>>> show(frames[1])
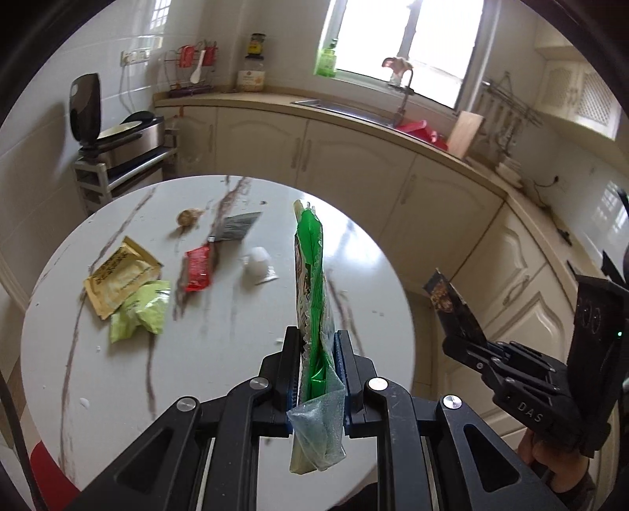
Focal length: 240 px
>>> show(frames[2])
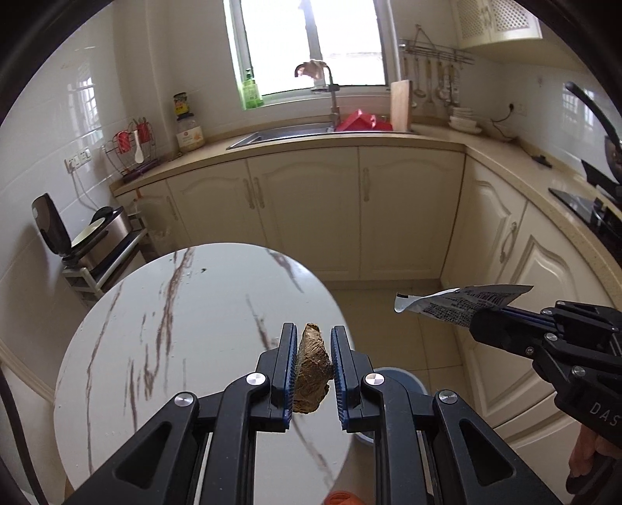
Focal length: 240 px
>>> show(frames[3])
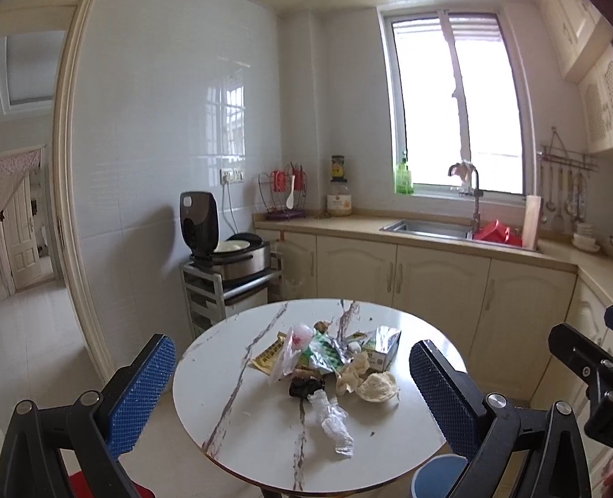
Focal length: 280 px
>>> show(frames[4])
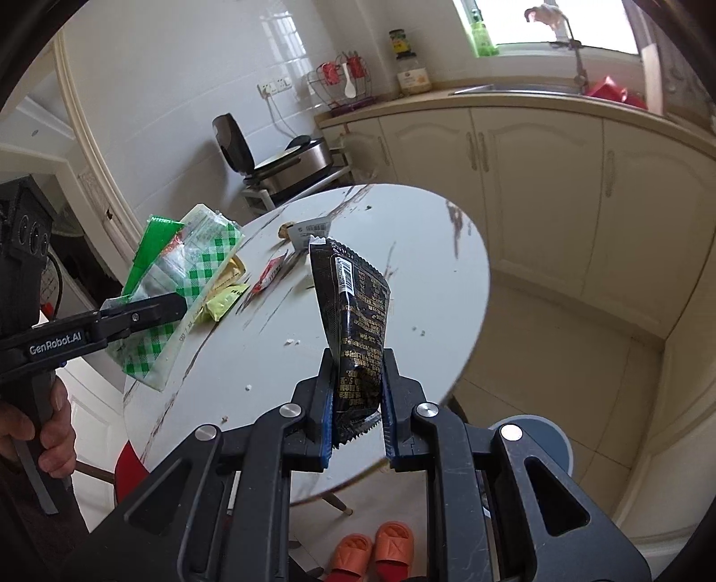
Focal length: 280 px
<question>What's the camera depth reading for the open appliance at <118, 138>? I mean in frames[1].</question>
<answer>~26.0 inches</answer>
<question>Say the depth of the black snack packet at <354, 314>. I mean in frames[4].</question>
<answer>~4.1 inches</answer>
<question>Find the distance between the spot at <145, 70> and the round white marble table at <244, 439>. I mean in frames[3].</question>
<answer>~60.3 inches</answer>
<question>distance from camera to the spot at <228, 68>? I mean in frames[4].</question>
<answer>~35.1 inches</answer>
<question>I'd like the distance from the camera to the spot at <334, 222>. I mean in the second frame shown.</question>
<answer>~43.9 inches</answer>
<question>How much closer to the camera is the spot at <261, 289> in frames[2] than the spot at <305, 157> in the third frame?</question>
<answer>58.3 inches</answer>
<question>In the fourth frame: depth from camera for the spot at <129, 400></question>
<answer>~10.4 inches</answer>
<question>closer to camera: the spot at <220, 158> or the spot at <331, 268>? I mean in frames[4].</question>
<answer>the spot at <331, 268></answer>
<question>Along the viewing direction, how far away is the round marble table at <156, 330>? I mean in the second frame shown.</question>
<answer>~15.4 inches</answer>
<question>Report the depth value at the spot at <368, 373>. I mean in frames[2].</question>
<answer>~3.3 inches</answer>
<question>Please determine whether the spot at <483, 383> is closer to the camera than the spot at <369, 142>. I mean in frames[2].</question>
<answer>yes</answer>
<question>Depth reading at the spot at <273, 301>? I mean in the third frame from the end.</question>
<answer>~16.4 inches</answer>
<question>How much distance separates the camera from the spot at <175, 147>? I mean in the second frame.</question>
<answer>~51.1 inches</answer>
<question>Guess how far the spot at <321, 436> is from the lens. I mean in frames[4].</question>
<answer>~2.7 inches</answer>
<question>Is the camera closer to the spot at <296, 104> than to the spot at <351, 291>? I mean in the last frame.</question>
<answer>no</answer>
